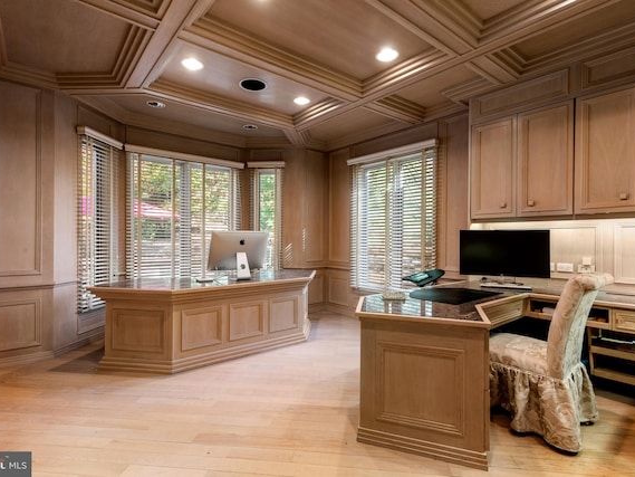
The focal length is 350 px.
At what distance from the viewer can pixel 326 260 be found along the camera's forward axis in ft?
20.6

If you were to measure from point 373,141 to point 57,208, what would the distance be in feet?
13.9

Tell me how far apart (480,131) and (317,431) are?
3.31 metres

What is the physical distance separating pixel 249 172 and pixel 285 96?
1.98 metres

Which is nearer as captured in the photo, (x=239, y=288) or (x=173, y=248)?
(x=239, y=288)

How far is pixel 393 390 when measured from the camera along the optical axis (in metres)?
2.20

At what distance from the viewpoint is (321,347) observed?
4.21 metres

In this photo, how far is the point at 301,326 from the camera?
4.50 metres

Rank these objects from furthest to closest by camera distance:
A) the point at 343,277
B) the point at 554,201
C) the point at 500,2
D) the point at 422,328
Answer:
the point at 343,277
the point at 554,201
the point at 500,2
the point at 422,328

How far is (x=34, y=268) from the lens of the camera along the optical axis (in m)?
3.60

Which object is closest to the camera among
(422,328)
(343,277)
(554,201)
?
(422,328)

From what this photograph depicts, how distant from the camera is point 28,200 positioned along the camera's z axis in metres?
3.57

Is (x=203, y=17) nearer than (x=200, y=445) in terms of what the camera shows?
No

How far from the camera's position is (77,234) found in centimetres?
401

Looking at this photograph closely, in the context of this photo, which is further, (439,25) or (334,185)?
(334,185)

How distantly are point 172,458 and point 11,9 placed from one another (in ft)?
11.0

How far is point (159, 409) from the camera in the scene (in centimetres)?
267

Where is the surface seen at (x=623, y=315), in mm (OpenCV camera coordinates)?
(2258, 569, 2646)

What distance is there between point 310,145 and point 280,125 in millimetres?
1050

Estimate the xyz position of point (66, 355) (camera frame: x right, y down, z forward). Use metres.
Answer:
(-2.73, 1.28, 3.79)

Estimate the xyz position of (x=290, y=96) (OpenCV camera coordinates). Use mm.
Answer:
(-322, -1697, 4218)

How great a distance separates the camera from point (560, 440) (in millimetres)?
2179

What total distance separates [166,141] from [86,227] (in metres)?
1.72
